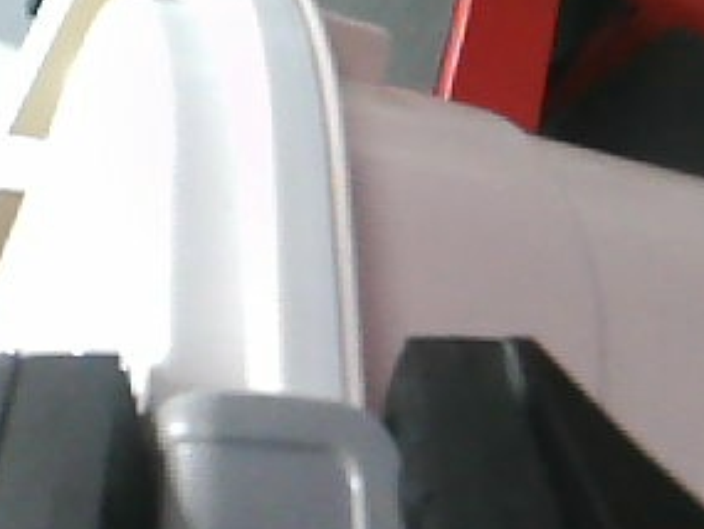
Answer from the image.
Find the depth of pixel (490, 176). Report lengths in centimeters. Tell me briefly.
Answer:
The range from the camera to pixel (490, 176) is 21.2 centimeters.
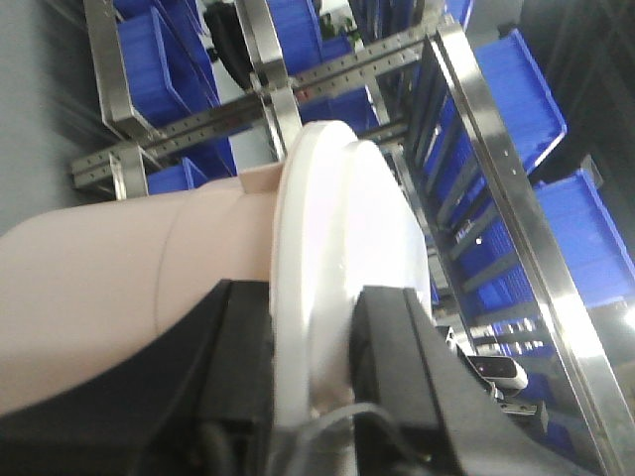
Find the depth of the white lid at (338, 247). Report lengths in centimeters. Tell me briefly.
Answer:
The range from the camera to the white lid at (338, 247) is 11.3 centimeters.
